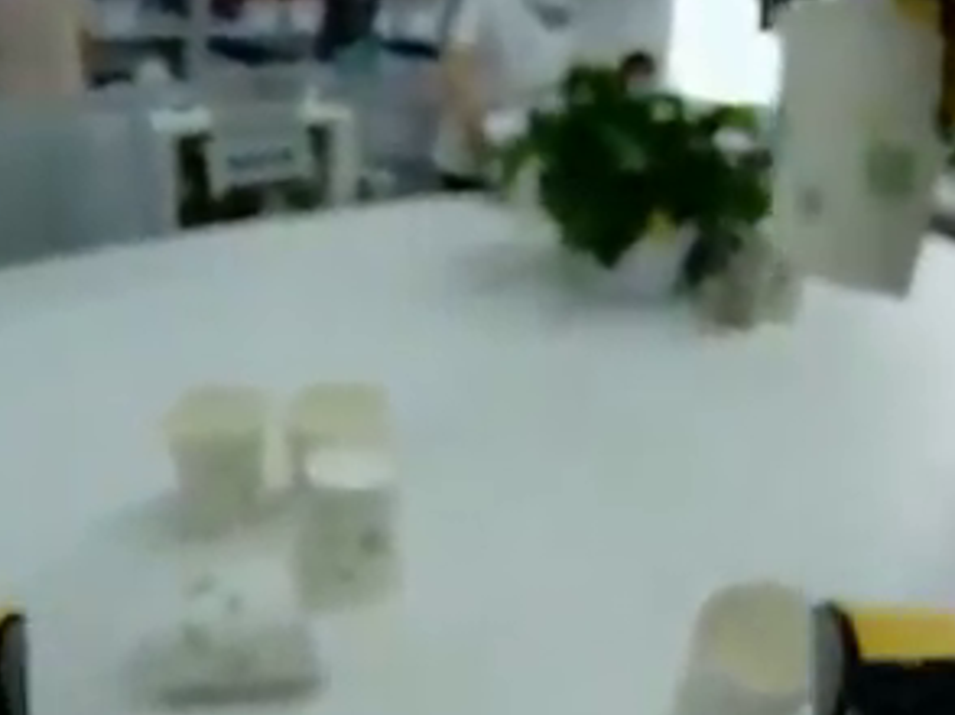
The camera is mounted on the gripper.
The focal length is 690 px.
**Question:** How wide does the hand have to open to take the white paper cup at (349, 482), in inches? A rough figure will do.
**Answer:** The white paper cup at (349, 482) is roughly 2 inches across.

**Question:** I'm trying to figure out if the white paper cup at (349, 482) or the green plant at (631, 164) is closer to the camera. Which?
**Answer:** In the comparison between the white paper cup at (349, 482) and the green plant at (631, 164), the closer to the camera is the white paper cup.

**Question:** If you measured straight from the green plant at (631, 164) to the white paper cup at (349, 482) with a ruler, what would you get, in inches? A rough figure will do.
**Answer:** From the green plant at (631, 164) to the white paper cup at (349, 482) it is 22 inches.

